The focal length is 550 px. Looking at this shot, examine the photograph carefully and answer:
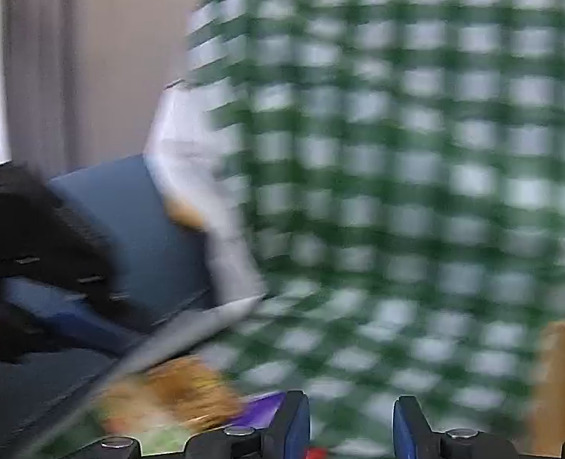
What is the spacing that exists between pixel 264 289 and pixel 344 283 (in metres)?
0.096

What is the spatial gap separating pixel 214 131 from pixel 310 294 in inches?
8.59

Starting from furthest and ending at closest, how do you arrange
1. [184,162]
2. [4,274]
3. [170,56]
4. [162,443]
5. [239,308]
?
1. [170,56]
2. [184,162]
3. [239,308]
4. [162,443]
5. [4,274]

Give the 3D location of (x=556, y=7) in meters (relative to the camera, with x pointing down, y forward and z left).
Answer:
(-0.260, 0.543, -0.301)

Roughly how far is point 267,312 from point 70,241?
1.217ft

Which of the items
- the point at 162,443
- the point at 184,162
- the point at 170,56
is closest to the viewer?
the point at 162,443

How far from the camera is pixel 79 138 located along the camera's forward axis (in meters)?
1.050

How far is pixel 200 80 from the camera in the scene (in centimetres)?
62.2

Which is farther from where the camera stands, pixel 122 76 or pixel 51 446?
pixel 122 76

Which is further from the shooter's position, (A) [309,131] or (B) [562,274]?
(A) [309,131]

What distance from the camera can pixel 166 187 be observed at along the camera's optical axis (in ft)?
1.846

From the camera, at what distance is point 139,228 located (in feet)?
1.695

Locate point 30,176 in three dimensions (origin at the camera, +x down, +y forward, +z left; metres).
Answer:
(-0.025, 0.235, 0.115)

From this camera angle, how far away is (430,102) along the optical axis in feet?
1.944

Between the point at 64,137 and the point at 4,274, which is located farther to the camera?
the point at 64,137

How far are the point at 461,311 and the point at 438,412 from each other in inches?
6.71

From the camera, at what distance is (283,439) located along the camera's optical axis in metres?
0.103

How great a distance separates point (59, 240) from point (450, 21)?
514 millimetres

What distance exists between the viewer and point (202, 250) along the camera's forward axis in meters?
0.600

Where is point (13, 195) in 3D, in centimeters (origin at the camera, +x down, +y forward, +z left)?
(-1.7, 22.3, 11.7)

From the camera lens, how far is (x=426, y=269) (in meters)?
0.602

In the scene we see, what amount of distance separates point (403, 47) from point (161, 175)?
30.6 centimetres

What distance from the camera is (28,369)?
0.376m
